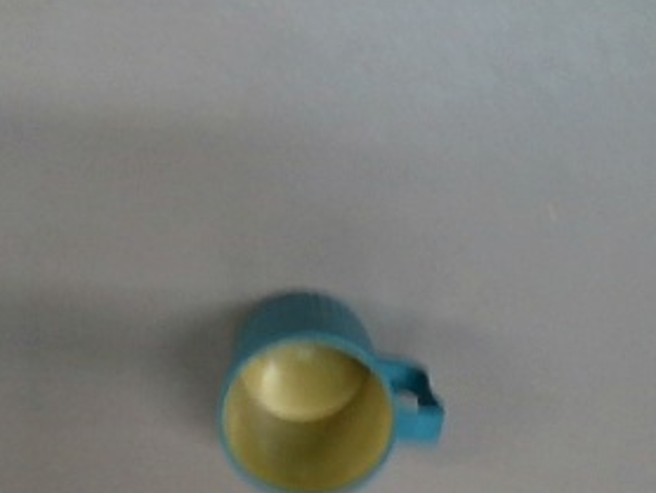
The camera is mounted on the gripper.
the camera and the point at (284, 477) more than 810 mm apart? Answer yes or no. No.
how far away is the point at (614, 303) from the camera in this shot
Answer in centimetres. 49.2 cm.
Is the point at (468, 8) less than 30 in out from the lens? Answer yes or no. Yes.
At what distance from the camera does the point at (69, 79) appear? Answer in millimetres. 461 mm.
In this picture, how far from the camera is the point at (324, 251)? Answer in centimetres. 48.3 cm.
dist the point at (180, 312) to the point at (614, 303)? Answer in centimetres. 22.9 cm.
